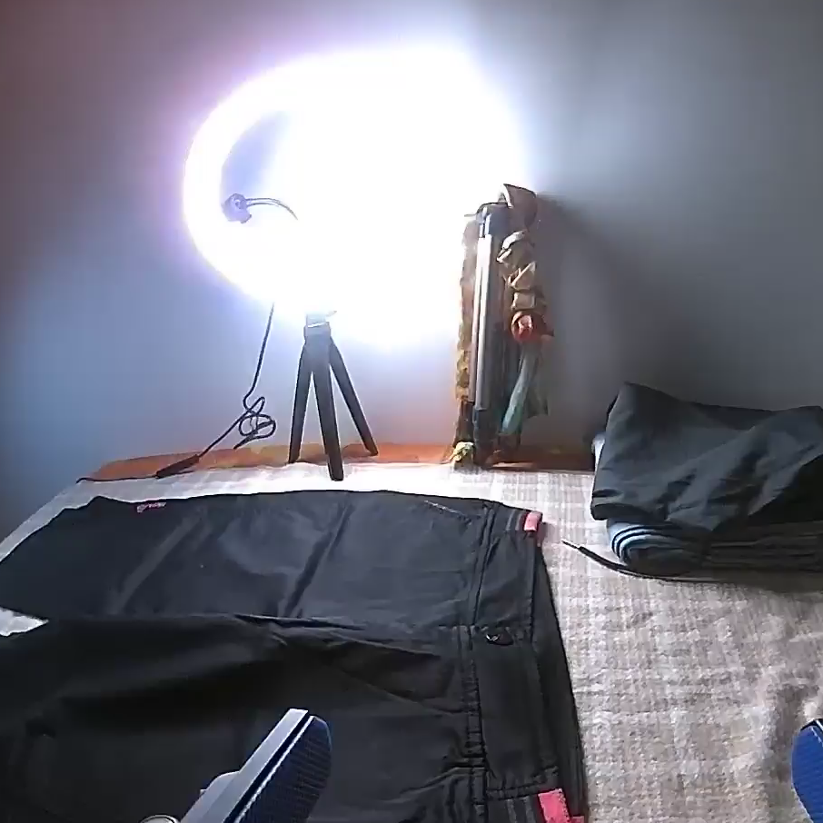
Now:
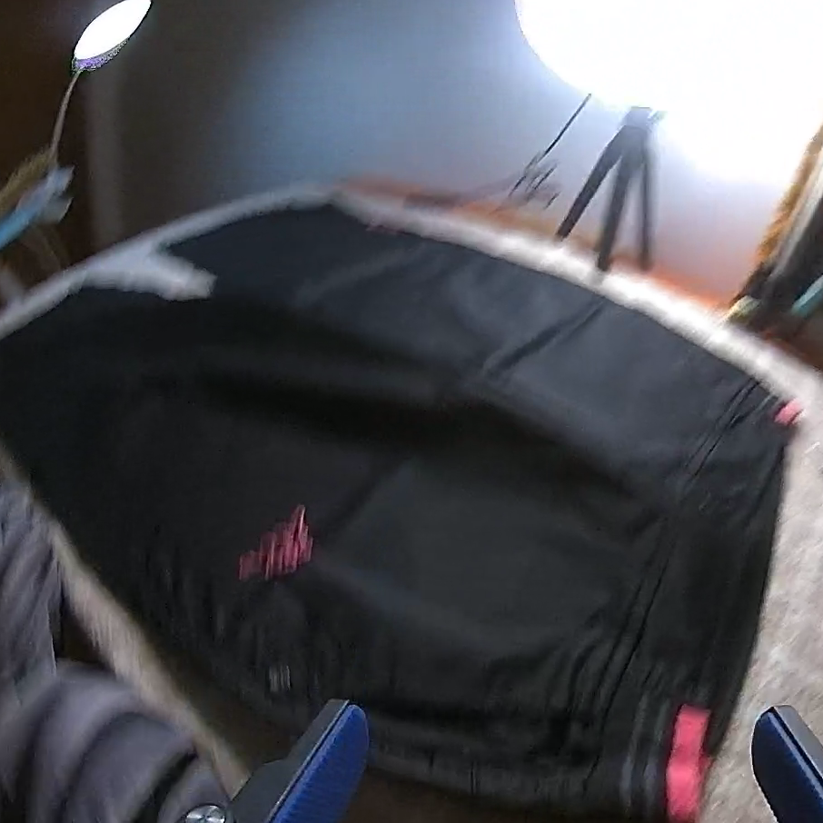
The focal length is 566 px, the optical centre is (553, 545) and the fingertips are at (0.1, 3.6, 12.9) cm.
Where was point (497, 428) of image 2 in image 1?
[309, 654]
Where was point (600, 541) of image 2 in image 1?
[423, 705]
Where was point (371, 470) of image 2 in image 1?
[235, 731]
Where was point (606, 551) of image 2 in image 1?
[430, 711]
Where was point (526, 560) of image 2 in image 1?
[377, 745]
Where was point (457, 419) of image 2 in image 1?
[276, 660]
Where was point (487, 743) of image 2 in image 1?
out of view
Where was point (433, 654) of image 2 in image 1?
out of view
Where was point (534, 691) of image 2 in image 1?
out of view
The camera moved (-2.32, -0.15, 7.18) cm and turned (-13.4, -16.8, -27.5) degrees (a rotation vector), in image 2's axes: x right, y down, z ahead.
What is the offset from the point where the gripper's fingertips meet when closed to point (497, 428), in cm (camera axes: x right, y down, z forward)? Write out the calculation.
Same point in image 1: (309, 654)
Lens distortion: too large to triangulate
Estimated depth ≈ 29.8 cm
Right of the camera = (x - centre x) × depth / focal length = (497 - 553) × 29.8 / 566 = -2.9 cm
Down from the camera = (y - centre y) × depth / focal length = (428 - 545) × 29.8 / 566 = -6.2 cm
From the fingertips = (right, down, depth) - fingertips = (-2.9, -6.2, 29.8) - (0.1, 3.6, 12.9) = (-3.0, -9.8, 16.9) cm
Is that point where the fingertips would close? no
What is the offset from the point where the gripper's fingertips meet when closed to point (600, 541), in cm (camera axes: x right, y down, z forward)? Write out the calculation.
Same point in image 1: (423, 705)
Lens distortion: too large to triangulate
Estimated depth ≈ 27.4 cm
Right of the camera = (x - centre x) × depth / focal length = (600 - 553) × 27.4 / 566 = 2.3 cm
Down from the camera = (y - centre y) × depth / focal length = (541 - 545) × 27.4 / 566 = -0.2 cm
From the fingertips = (right, down, depth) - fingertips = (2.3, -0.2, 27.4) - (0.1, 3.6, 12.9) = (2.2, -3.8, 14.5) cm
Is that point where the fingertips would close? no
